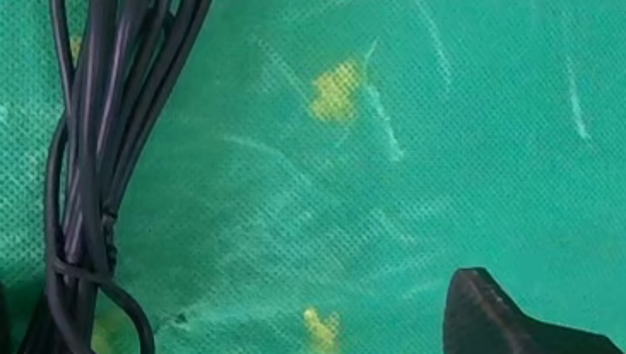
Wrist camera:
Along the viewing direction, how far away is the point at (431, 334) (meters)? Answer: About 0.188 meters from the camera.
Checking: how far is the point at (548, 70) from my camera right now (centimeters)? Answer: It's about 19.7 centimeters away.
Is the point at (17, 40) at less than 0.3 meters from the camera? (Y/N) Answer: Y
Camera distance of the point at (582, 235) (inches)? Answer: Roughly 8.2 inches from the viewpoint.
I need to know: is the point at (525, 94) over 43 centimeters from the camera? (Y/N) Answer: N
